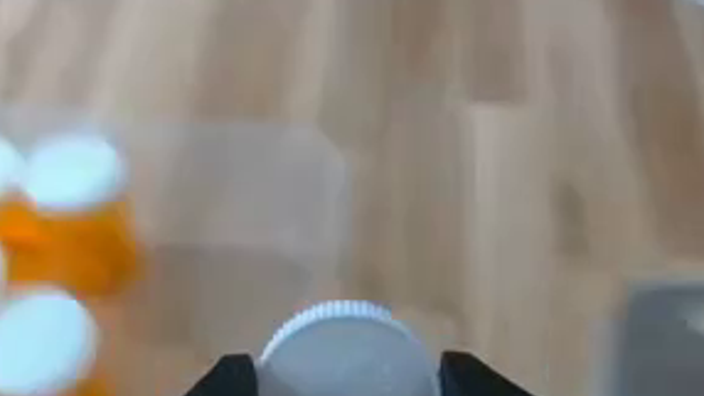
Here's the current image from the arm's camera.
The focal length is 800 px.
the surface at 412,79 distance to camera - 47.7 cm
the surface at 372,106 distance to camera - 46.2 cm
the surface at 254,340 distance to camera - 36.4 cm
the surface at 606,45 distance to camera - 49.6 cm
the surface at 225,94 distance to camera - 46.7 cm
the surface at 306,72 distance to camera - 48.0 cm
